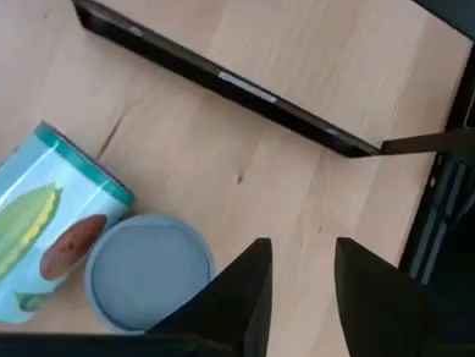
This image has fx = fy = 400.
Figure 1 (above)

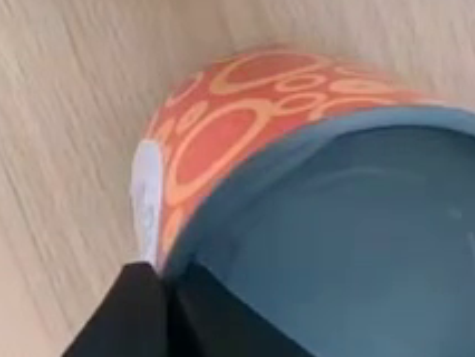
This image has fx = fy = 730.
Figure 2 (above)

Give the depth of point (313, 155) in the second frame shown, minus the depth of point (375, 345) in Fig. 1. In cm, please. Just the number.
3.4
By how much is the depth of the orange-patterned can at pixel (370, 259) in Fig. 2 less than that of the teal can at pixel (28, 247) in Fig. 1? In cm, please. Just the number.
7.4
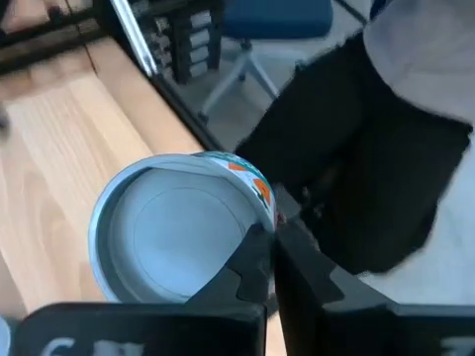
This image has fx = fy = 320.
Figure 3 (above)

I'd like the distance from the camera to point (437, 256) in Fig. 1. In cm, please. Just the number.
31.9
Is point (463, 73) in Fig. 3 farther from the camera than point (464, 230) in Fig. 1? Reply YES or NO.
YES
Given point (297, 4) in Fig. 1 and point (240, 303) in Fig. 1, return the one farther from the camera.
point (297, 4) in Fig. 1
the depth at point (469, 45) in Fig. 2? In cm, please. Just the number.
16.2
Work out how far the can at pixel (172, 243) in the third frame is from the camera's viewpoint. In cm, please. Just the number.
12.2
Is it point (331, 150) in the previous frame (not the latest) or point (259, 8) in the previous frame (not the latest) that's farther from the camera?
point (259, 8) in the previous frame (not the latest)
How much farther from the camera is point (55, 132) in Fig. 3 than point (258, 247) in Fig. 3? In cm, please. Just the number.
32.8
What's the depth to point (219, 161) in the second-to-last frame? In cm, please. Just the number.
10.4
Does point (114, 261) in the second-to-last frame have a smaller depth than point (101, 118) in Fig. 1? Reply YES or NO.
YES
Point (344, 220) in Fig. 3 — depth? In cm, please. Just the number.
64.1
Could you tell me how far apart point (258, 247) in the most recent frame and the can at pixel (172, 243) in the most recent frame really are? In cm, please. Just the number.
4.8
